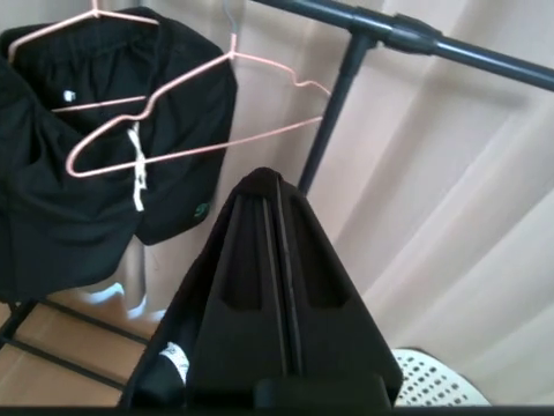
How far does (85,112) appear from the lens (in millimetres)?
544

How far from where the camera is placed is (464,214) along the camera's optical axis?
77.7cm

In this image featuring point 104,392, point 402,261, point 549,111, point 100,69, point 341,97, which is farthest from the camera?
point 104,392

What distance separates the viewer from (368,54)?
1.899 ft

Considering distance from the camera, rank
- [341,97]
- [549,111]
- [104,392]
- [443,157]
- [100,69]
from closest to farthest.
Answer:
[341,97], [100,69], [549,111], [443,157], [104,392]

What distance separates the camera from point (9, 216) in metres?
0.592

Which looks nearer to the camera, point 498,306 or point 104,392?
point 498,306

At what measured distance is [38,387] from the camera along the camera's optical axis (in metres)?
1.084

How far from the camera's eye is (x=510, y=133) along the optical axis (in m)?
0.625

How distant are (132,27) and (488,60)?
0.441m

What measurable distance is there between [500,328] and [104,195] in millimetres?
963

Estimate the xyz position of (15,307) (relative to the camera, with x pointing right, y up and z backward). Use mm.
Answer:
(-872, -334, -1164)

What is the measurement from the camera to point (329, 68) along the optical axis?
2.084ft

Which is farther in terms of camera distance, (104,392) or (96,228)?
(104,392)

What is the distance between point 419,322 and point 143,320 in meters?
0.921

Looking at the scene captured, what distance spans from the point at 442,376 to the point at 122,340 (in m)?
1.036

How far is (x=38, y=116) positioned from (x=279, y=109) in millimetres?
434

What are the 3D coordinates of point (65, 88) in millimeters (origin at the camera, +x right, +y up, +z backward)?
(-308, 174, -516)

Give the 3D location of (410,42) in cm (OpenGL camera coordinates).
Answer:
(13.2, 16.6, -38.6)

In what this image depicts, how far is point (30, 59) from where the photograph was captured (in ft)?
1.510

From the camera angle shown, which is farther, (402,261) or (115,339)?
(115,339)

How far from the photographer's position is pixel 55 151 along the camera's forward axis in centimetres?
51.5

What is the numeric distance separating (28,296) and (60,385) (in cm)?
60.6
